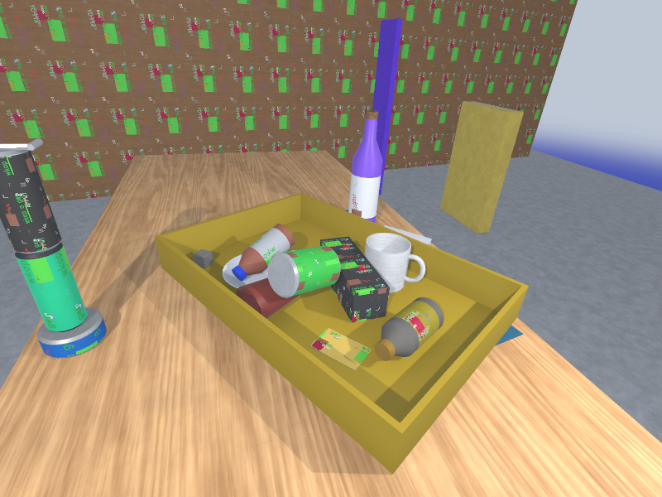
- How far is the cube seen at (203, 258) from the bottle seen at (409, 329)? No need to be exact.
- About 18 inches
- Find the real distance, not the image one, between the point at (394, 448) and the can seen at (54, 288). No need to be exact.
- About 20 inches
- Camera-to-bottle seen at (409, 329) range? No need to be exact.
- About 21 inches
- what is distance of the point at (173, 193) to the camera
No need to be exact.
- About 45 inches
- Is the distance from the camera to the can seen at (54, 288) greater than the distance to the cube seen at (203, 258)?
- No
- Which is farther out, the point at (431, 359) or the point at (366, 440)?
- The point at (431, 359)
